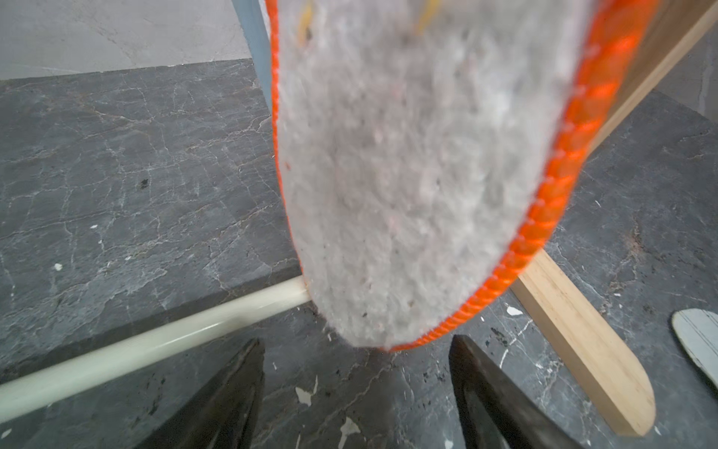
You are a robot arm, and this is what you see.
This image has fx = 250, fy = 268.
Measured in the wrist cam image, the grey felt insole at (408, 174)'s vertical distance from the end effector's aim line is 7.2 centimetres up.
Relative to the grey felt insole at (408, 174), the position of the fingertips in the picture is lower.
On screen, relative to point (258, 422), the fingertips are higher.
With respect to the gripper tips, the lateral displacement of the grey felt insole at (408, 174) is 1.0 centimetres to the right.
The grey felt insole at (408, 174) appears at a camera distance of 5.1 centimetres.
